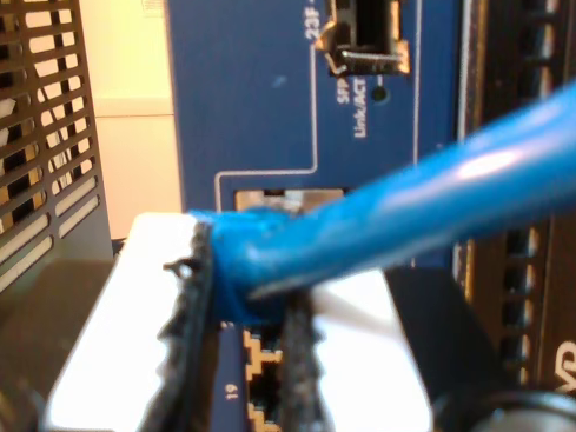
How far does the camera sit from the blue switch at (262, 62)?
Roughly 11.4 centimeters

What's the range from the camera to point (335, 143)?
Roughly 11.7 centimeters

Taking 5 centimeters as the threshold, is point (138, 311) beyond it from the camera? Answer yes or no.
Yes

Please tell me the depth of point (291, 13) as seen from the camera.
Roughly 11.2 centimeters

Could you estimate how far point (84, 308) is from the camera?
Roughly 8.2 centimeters

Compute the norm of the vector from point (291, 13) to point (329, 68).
Roughly 1.0 centimeters

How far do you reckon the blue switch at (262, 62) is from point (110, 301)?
Roughly 4.8 centimeters

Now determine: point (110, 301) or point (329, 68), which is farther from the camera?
Point (329, 68)

